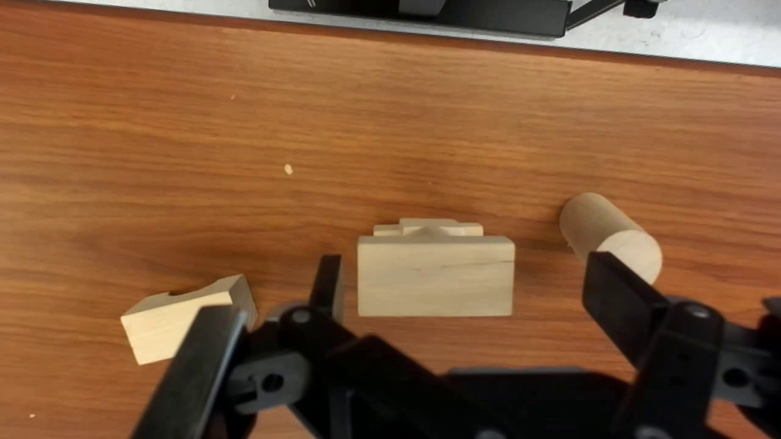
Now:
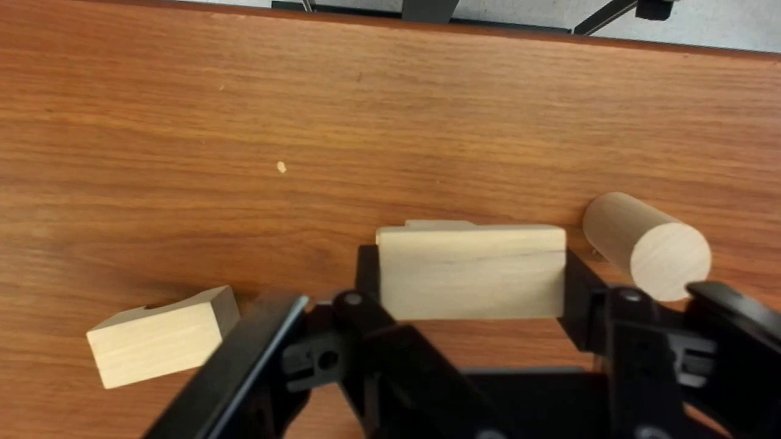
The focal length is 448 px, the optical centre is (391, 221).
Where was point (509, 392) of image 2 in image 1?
on the gripper
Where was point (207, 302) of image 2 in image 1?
[226, 291]
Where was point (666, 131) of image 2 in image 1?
[638, 138]
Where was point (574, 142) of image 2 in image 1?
[554, 148]
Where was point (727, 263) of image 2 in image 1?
[689, 256]
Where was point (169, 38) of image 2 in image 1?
[184, 51]
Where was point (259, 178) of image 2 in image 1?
[268, 179]
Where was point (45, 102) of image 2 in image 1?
[72, 110]
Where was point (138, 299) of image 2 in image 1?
[163, 286]
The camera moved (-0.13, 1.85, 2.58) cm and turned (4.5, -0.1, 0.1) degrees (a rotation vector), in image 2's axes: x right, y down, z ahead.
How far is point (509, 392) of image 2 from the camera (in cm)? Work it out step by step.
In image 1: it moves with the camera, so can't triangulate
Estimated depth ≈ 8.9 cm
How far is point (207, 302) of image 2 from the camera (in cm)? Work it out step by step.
In image 1: (226, 291)
Lens distortion: small
With the camera's turn undone = (226, 291) rotated by (-4.5, 0.1, -0.1) degrees = (224, 328)
Parallax in y = 328 - 302 = 26 px
Pixels from centre = 328 - 221 = 107 px
Depth = (focal length × move down - pixels from centre × move ahead) / parallax = (448 × 1.85 - 107 × 2.58) / 26 = (828.8 - 276.06) / 26 = 552.74 / 26 = 21.3 cm
